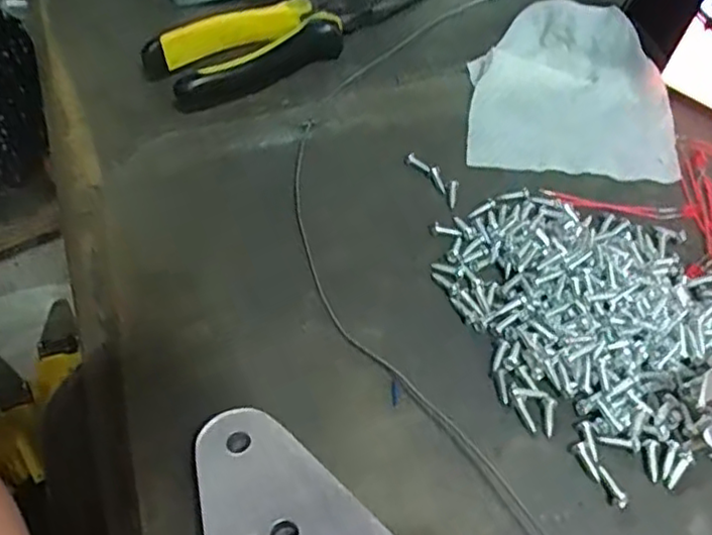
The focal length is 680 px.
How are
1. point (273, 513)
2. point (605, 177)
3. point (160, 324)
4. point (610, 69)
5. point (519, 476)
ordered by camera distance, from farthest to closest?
point (610, 69) > point (605, 177) > point (160, 324) > point (519, 476) > point (273, 513)

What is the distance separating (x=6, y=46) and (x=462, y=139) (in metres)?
0.706

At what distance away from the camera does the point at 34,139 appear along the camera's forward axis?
921mm

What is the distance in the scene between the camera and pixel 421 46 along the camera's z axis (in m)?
0.389

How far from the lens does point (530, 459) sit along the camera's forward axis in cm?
23.7

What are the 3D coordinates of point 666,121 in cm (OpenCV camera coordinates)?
(15.6, -7.3, 34.1)

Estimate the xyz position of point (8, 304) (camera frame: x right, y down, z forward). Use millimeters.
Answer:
(-581, 62, 1130)

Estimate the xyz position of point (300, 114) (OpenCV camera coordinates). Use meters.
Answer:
(-0.029, -0.078, 0.347)

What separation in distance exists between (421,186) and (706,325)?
13.3cm

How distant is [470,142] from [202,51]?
0.501 feet

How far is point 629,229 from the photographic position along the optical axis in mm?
299

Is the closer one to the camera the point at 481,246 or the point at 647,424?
the point at 647,424

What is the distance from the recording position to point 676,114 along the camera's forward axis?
0.342 metres

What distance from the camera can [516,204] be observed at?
305mm

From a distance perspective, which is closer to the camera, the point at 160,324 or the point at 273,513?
the point at 273,513

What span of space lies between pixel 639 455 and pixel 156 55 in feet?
0.969

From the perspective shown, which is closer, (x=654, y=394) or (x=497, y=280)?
(x=654, y=394)

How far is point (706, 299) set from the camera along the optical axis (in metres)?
0.276

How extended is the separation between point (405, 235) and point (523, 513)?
12.4cm

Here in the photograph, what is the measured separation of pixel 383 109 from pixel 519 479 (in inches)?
8.03

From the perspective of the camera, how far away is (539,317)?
0.267 metres

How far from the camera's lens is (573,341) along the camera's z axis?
0.848ft

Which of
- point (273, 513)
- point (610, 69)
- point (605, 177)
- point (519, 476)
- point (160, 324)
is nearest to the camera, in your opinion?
point (273, 513)
